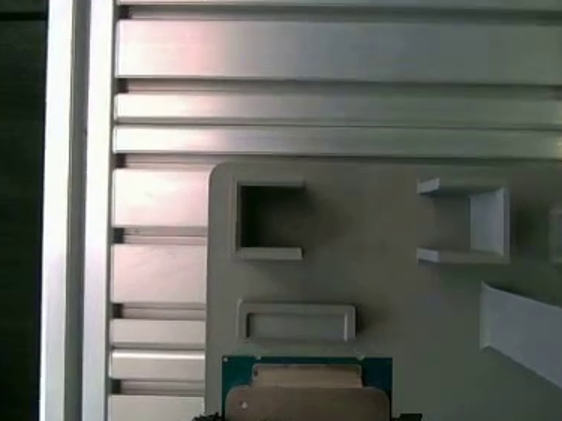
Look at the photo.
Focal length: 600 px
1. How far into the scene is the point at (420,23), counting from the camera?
0.316 m
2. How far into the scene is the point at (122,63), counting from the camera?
0.314 m
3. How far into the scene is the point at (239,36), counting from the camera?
0.315 m
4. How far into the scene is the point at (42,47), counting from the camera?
1.161 m
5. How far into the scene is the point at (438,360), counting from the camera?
0.307 m
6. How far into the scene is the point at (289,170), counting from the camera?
0.310 m
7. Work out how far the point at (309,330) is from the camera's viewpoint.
0.298 m
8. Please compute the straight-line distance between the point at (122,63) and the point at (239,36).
0.064 m
